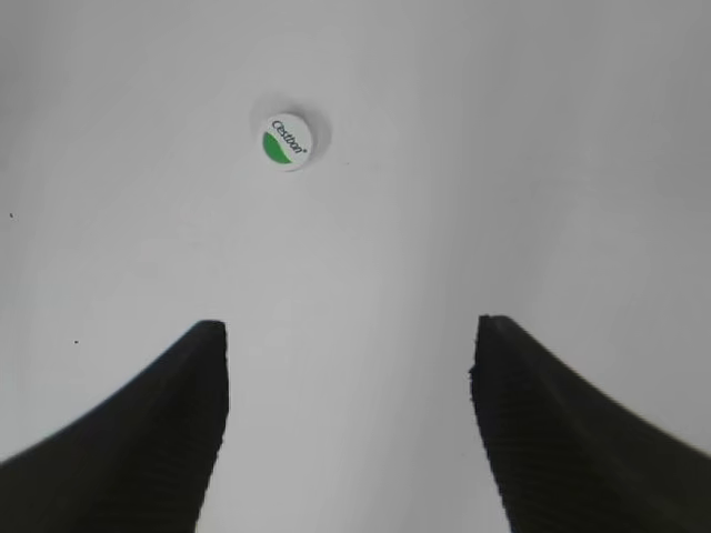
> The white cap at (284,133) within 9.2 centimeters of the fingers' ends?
no
